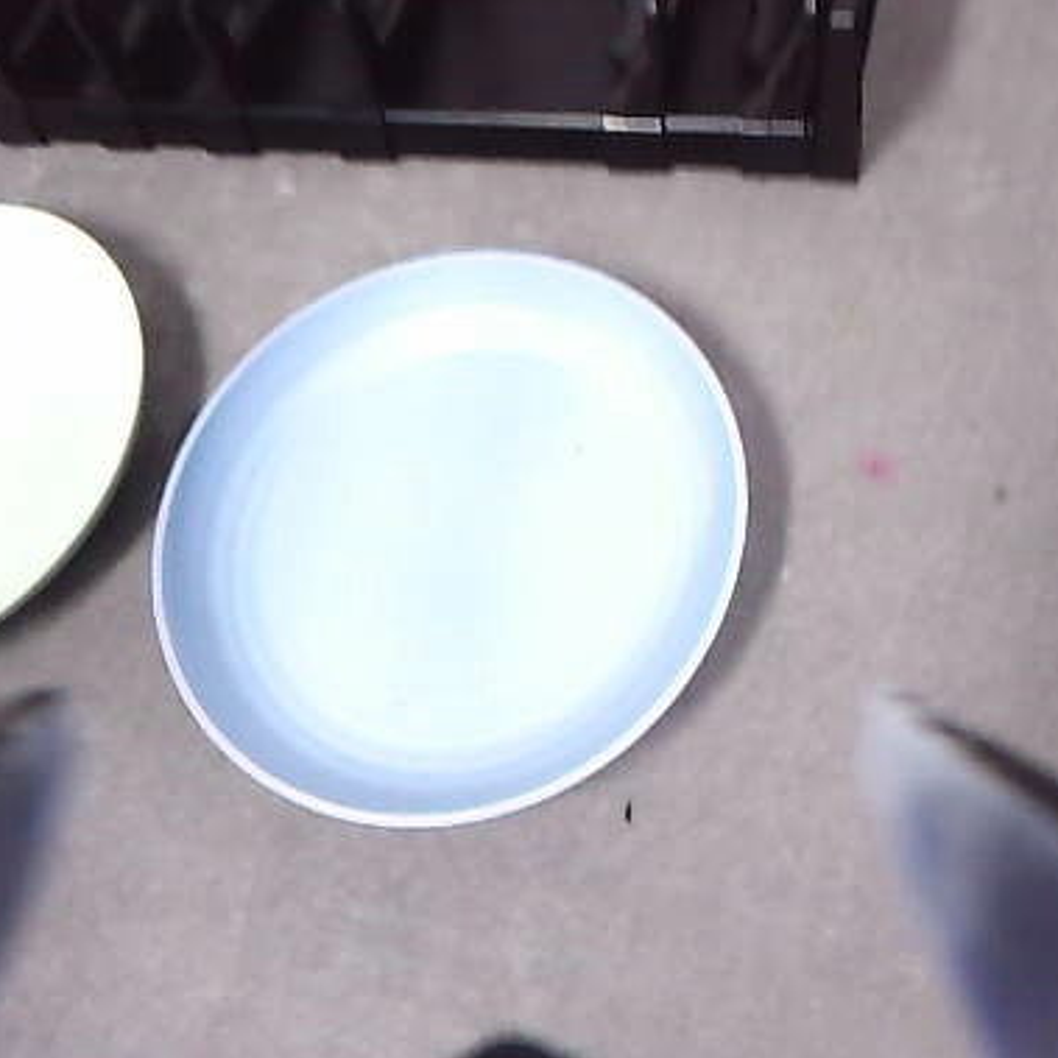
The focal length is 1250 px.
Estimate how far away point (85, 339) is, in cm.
50.5
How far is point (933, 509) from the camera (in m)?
0.393
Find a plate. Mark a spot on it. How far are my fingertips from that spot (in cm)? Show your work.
Where the fingertips would meet: pixel (495, 721), depth ≈ 13.4 cm
Plate: pixel (453, 523), depth ≈ 43.4 cm
Forward = object depth − fingertip depth = 43.4 − 13.4 = 30.0 cm
Right of the fingertips ≈ -1.5 cm
Down from the fingertips ≈ -1.0 cm
Total distance = √(forward² + right² + down²) = √(30.0² + (-1.5)² + (-1.0)²) = 30.1 cm
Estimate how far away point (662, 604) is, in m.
0.403
